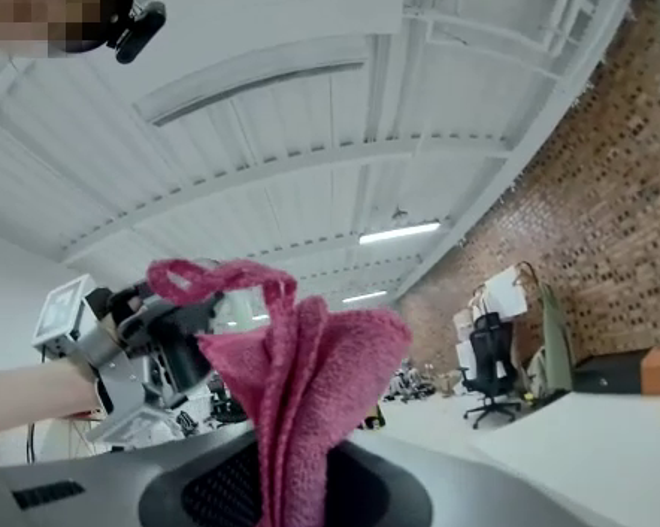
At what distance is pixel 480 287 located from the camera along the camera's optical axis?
278.0 centimetres

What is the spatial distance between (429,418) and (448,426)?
490mm

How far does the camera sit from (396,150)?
7.217ft

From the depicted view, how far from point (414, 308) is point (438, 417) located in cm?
345.2

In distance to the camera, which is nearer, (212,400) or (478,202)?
(478,202)

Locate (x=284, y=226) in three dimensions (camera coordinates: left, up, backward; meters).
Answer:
(0.626, 0.538, -3.161)

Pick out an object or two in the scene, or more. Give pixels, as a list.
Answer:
- cloth (297,390)

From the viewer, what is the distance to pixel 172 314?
169 millimetres

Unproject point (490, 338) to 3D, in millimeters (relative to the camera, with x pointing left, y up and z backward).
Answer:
(-1659, -672, -2029)

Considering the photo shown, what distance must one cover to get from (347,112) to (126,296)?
220.7 centimetres

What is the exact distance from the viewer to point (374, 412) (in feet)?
8.06

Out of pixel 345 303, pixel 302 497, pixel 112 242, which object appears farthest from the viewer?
pixel 345 303

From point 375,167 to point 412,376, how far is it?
477.5cm

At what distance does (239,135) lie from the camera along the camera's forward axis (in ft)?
5.84

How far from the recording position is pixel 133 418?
10.4cm

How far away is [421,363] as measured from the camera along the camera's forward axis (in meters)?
5.41

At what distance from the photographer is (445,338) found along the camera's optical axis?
4310 millimetres

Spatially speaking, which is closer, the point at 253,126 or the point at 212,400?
the point at 253,126
